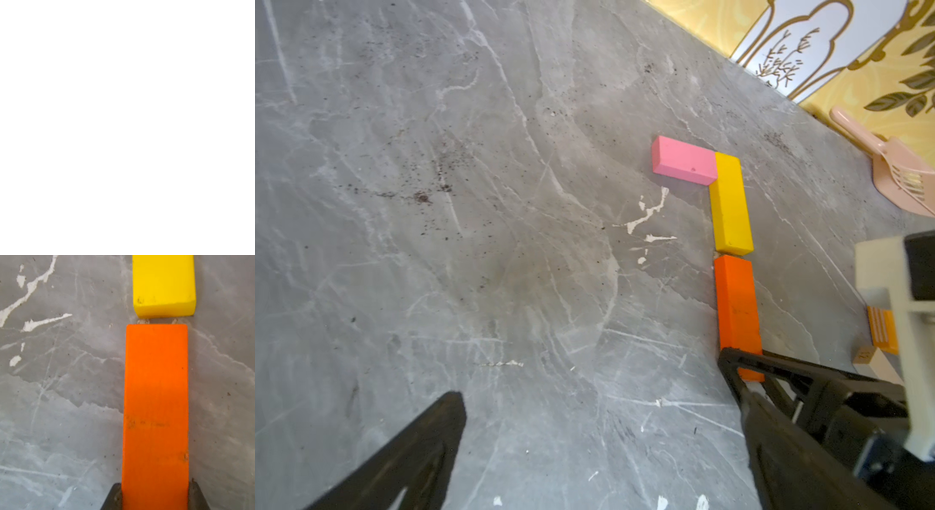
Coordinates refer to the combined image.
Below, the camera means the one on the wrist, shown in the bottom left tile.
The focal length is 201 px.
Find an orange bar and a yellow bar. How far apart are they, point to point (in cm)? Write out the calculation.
Orange bar: pixel (155, 417), depth ≈ 8.8 cm
Yellow bar: pixel (163, 256), depth ≈ 9.5 cm
Gap in the image plane ≈ 7.0 cm
Depth gap = 9.5 - 8.8 = 0.7 cm
Distance = √(gap in the image plane² + depth gap²) = √(7.0² + 0.7²) = 7.0 cm
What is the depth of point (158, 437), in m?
0.087
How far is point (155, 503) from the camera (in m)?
0.084
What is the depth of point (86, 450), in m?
0.106
